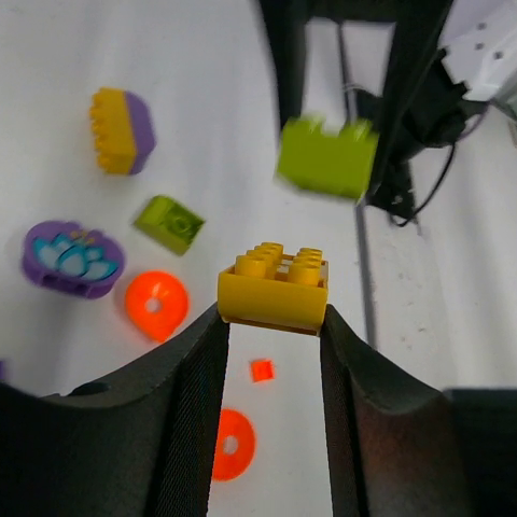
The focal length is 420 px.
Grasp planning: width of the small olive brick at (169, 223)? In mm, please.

Just about 45 millimetres.

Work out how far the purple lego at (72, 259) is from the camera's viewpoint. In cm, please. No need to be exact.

Around 27 centimetres.

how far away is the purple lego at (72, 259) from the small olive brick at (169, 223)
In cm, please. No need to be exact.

8 centimetres or so.

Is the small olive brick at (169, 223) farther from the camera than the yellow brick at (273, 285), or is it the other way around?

The small olive brick is more distant.

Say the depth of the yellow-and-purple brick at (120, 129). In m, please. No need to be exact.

Maybe 0.33 metres.

